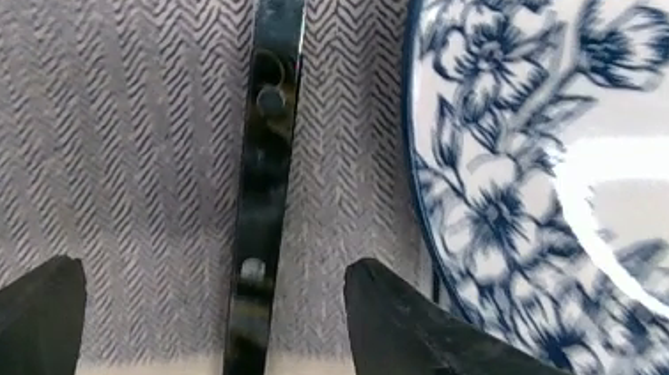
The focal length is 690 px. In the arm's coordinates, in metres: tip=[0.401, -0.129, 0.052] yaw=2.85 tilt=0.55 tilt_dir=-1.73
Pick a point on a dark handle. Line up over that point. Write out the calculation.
Dark handle: at (262, 167)
Going straight down, the gripper lands at: (228, 216)
Error right in the image ≈ 0.008 m
Error up in the image ≈ 0.015 m
Image right, in the arm's axes = (cos(yaw), sin(yaw)) = (cos(2.85), sin(2.85)) = (-0.958, 0.287)
Image up, in the arm's axes = (-sin(yaw), cos(yaw)) = (-0.287, -0.958)
Move = error right * image right + error up * image up = 0.008 * (-0.958, 0.287) + 0.015 * (-0.287, -0.958) = (-0.012, -0.012) m
New position = tip + move = (0.401, -0.129) + (-0.012, -0.012) = (0.389, -0.141) m
Distance to move = sqrt((-0.012)^2 + (-0.012)^2) = 0.017 m
Already lined up (within 0.02 m)? 0.017 < 0.02, so yes
